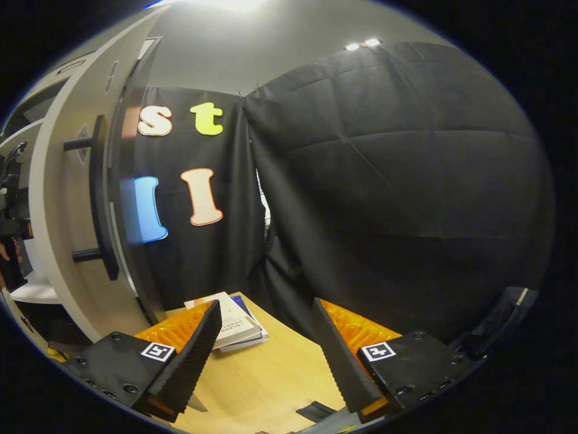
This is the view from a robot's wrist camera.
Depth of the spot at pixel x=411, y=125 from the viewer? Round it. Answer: 16 inches
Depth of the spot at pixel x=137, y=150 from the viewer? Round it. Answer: 24 inches
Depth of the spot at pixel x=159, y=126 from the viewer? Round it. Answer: 27 inches
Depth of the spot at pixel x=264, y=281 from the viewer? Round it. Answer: 42 inches
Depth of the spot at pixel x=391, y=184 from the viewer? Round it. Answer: 20 inches
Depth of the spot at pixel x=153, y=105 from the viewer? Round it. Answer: 26 inches
